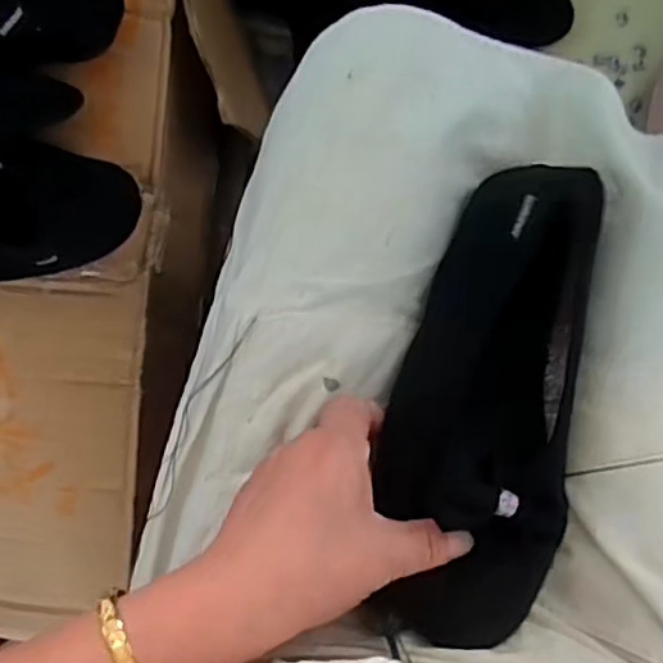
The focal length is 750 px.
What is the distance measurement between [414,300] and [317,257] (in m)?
0.062

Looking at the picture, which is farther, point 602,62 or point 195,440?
point 602,62

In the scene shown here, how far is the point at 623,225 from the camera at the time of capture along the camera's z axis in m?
0.401

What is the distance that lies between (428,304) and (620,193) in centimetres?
11.7

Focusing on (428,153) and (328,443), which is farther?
(428,153)

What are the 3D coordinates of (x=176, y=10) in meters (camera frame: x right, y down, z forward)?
(-0.122, -0.251, 0.596)

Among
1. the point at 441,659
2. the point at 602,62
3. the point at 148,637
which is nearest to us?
the point at 148,637

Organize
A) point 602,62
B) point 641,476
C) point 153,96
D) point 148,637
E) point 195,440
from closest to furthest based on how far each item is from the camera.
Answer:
point 148,637 < point 641,476 < point 195,440 < point 153,96 < point 602,62

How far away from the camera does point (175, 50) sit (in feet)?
1.966

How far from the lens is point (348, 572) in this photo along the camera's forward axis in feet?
1.058

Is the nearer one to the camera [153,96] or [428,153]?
[428,153]

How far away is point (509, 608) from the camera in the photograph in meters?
0.368

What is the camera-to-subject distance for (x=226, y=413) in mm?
424

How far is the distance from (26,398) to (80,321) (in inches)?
2.87

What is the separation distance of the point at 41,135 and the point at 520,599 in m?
0.432

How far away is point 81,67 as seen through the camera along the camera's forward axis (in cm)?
54.5

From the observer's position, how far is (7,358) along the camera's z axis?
1.926 ft

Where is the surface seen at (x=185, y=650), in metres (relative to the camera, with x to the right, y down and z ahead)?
(-0.056, 0.122, 0.288)

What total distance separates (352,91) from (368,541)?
232 mm

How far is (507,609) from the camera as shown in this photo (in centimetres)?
36.8

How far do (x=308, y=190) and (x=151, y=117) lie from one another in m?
0.246

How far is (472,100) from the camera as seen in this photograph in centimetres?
43.6

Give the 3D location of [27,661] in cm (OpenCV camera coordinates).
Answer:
(-11.7, 12.7, 29.2)
